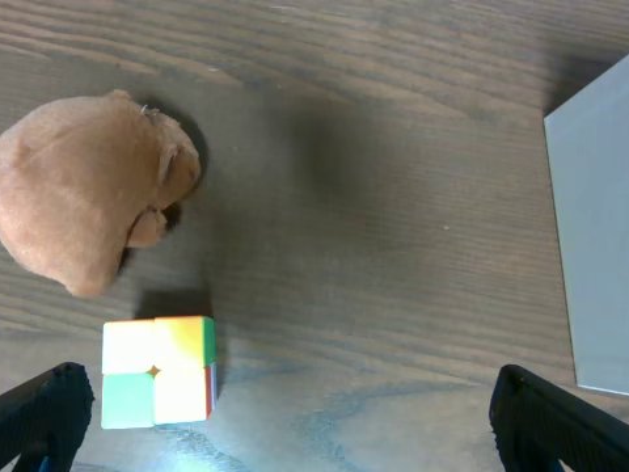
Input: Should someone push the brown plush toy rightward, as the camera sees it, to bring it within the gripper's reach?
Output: yes
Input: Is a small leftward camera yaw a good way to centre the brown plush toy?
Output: yes
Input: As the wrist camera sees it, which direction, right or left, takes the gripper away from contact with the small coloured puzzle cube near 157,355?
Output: right
